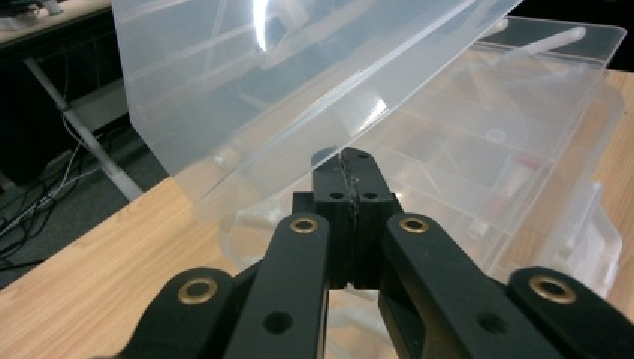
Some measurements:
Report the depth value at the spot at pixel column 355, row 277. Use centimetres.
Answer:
9.3
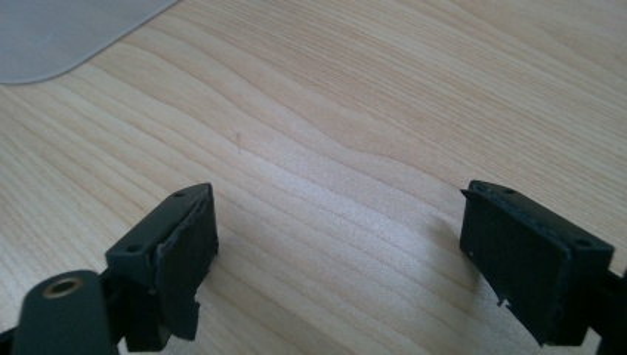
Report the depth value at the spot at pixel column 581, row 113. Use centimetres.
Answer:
12.9
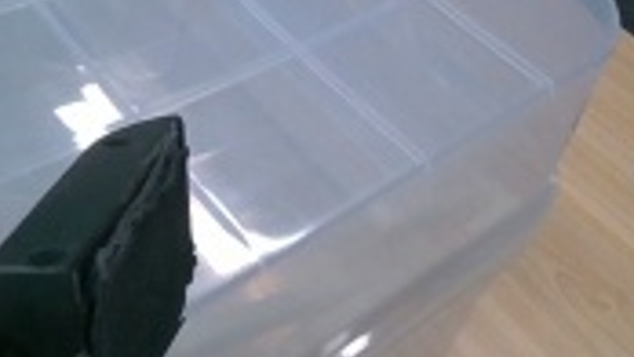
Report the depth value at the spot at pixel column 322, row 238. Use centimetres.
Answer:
16.6
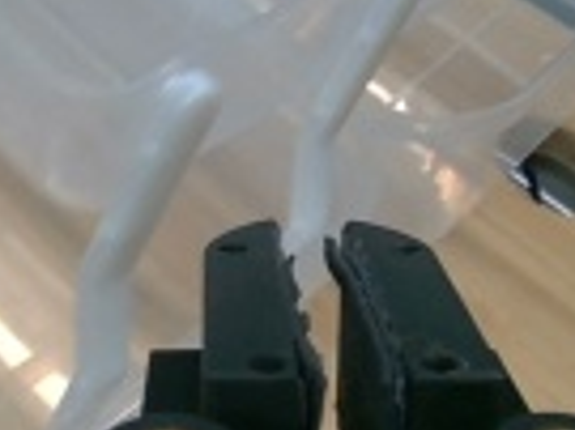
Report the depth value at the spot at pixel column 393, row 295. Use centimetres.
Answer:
9.1
